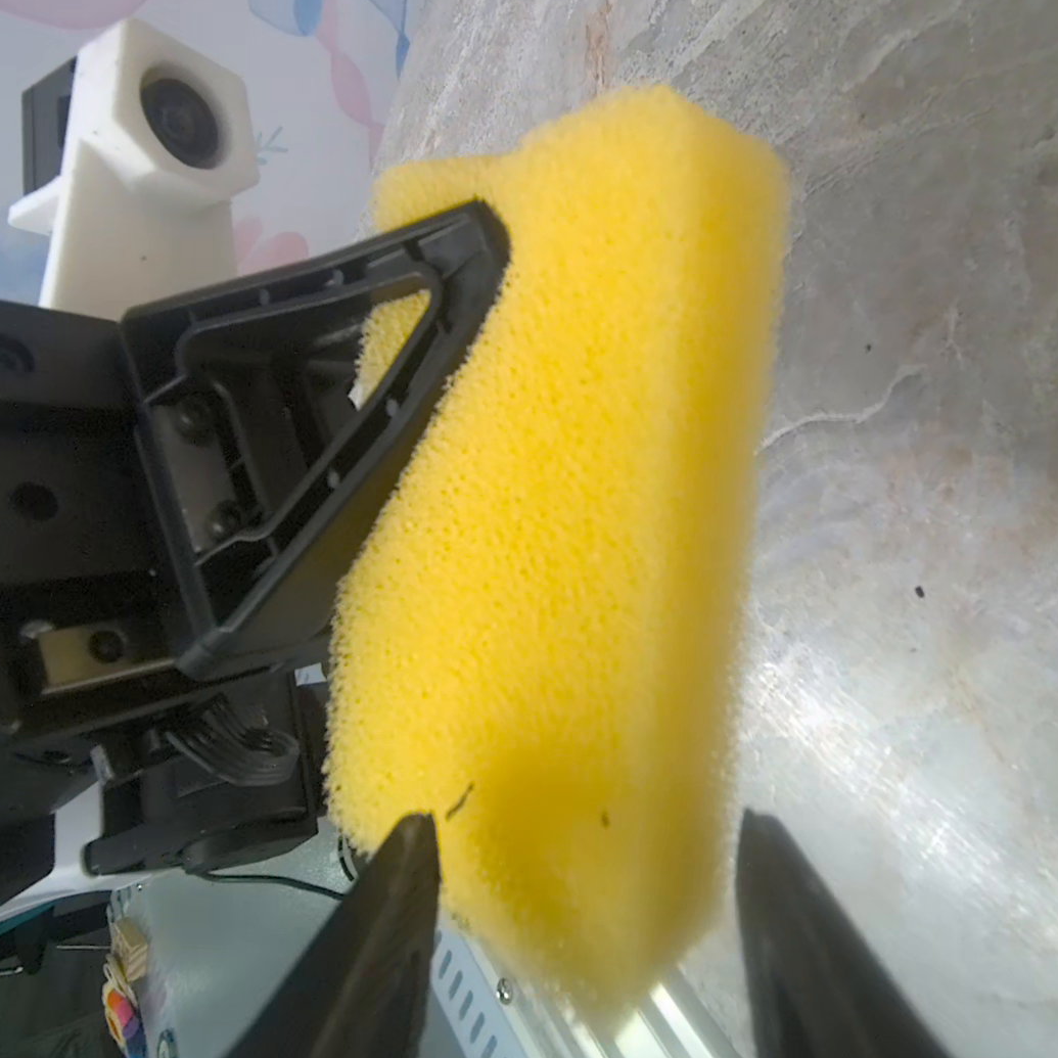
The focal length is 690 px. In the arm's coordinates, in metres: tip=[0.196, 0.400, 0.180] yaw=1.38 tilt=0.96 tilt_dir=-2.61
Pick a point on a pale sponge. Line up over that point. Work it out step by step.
Pale sponge: at (539, 600)
Going straight down, the gripper lands at: (586, 852)
Error right in the picture ≈ -0.005 m
Error up in the picture ≈ 0.032 m
Picture right, in the arm's axes = (cos(yaw), sin(yaw)) = (cos(1.38), sin(1.38)) = (0.190, 0.982)
Picture up, in the arm's axes = (-sin(yaw), cos(yaw)) = (-0.982, 0.190)
Move = error right × picture right + error up × picture up = -0.005 × (0.190, 0.982) + 0.032 × (-0.982, 0.190) = (-0.032, 0.001) m
Target = tip + move = (0.196, 0.400) + (-0.032, 0.001) = (0.164, 0.401) m
Distance to move = √((-0.032)² + 0.001²) = 0.032 m
Already lined up (within 0.02 m)? 0.032 ≥ 0.02, so no
